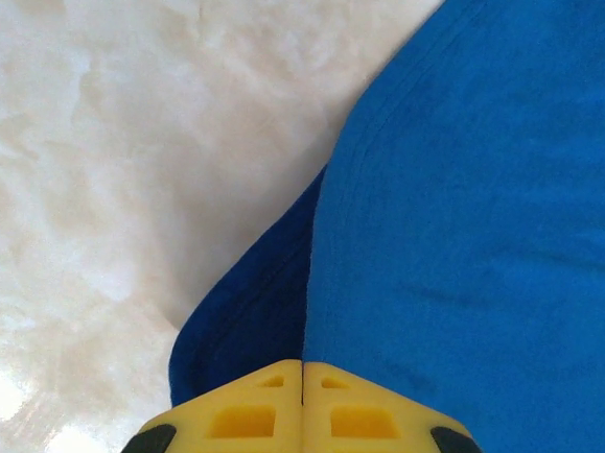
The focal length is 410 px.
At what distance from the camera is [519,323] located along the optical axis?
23.9cm

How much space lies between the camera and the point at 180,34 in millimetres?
171

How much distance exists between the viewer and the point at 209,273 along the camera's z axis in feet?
0.58

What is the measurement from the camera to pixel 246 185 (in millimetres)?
182

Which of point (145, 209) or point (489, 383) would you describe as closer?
point (145, 209)

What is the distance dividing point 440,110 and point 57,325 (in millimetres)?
204

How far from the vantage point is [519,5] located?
0.24 meters

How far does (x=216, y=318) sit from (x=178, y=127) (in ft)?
0.27

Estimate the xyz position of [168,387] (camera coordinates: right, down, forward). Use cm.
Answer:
(-5.6, 6.8, 17.0)

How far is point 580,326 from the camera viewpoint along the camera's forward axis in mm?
255

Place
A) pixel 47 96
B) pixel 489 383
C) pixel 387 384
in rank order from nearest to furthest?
pixel 47 96
pixel 387 384
pixel 489 383

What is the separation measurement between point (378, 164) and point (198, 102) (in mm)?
90

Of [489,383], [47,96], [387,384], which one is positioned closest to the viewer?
[47,96]

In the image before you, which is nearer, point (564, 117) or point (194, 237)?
point (194, 237)

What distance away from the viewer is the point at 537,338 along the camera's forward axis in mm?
244

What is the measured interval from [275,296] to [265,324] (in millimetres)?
13

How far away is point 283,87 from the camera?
188mm

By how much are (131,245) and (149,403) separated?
2.59 inches

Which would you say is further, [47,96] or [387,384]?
[387,384]

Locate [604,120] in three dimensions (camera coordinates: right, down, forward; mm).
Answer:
(192, -67, 261)

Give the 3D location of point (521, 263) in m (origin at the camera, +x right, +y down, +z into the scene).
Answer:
(0.127, 0.022, 0.237)

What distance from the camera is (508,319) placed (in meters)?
0.24

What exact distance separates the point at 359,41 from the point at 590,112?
0.16 metres
